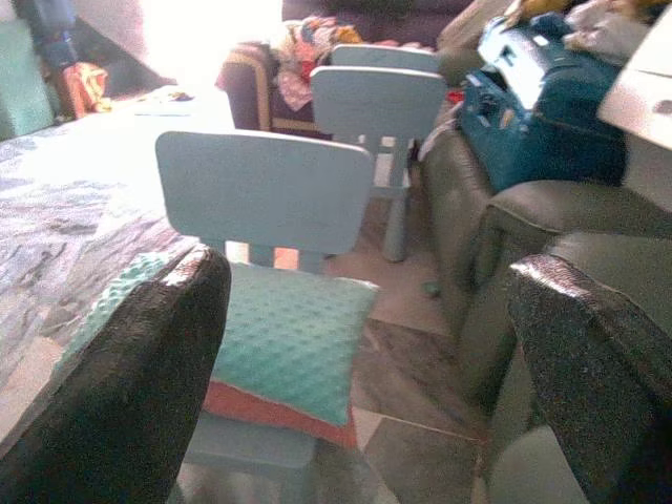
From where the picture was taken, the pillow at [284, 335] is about 586 millimeters away.
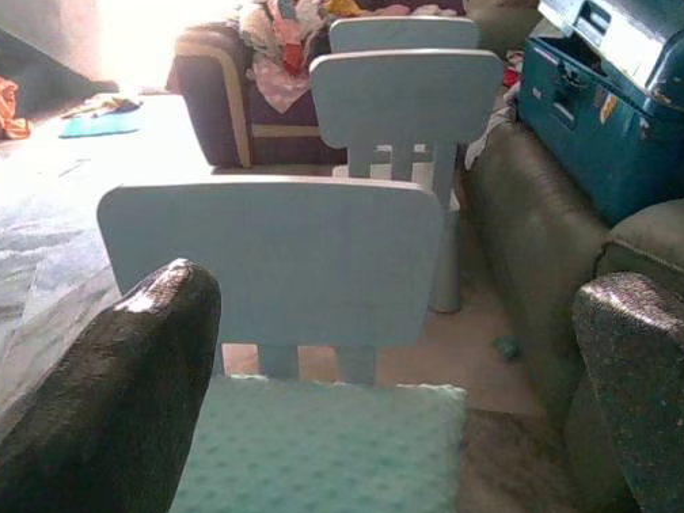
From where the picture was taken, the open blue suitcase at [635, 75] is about 758 millimeters away.
